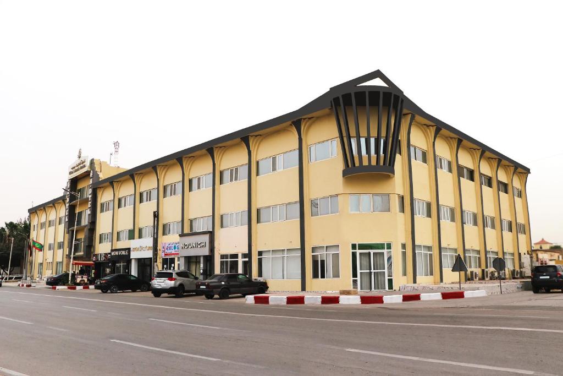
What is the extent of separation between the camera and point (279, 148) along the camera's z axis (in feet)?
107

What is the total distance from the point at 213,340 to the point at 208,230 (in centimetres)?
2739

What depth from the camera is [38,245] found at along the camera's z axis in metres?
58.4

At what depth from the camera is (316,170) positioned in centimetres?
2992

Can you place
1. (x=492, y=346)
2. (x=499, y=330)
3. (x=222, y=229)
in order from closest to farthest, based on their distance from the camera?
(x=492, y=346) → (x=499, y=330) → (x=222, y=229)

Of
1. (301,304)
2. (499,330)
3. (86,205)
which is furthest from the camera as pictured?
(86,205)

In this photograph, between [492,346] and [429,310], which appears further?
[429,310]

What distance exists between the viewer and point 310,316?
51.3ft

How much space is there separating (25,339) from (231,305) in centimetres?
1177

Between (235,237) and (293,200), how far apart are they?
6.72 m

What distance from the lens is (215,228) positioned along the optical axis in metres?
36.7

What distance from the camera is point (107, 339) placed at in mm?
10602

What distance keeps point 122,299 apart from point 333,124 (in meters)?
16.4

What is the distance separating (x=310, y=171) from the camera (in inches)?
1194

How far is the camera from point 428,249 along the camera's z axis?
1229 inches

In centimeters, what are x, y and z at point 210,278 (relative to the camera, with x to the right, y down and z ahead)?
(-413, 531, 2689)

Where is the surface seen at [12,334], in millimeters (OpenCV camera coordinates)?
(-6864, 3730, 11727)

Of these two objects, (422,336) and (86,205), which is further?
(86,205)

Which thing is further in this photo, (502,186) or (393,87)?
(502,186)

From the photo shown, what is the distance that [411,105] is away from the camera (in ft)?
97.1

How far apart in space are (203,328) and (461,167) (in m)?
31.3

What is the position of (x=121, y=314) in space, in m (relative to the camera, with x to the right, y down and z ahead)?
(-5.78, 4.56, 16.58)

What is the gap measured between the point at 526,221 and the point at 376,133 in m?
31.1
